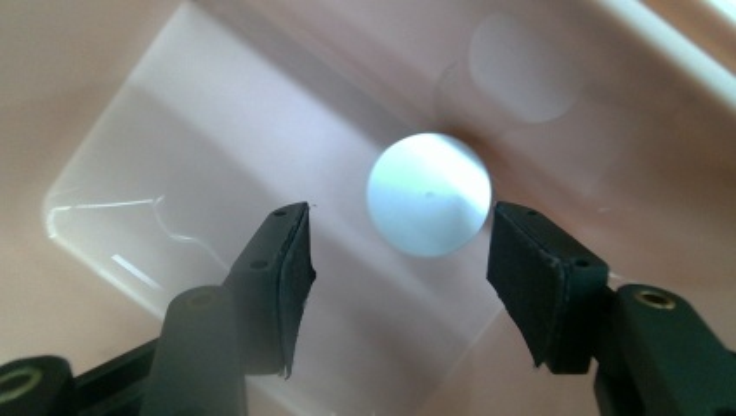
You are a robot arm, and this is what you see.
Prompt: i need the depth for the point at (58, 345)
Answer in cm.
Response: 18.3 centimetres or so.

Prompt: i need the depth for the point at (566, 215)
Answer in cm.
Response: 17.7 centimetres or so.

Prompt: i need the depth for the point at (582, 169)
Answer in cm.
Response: 17.5 centimetres or so.

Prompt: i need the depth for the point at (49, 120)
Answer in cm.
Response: 15.6 centimetres or so.

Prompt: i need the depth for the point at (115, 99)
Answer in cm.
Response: 17.3 centimetres or so.

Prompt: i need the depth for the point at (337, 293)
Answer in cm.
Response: 18.0 centimetres or so.

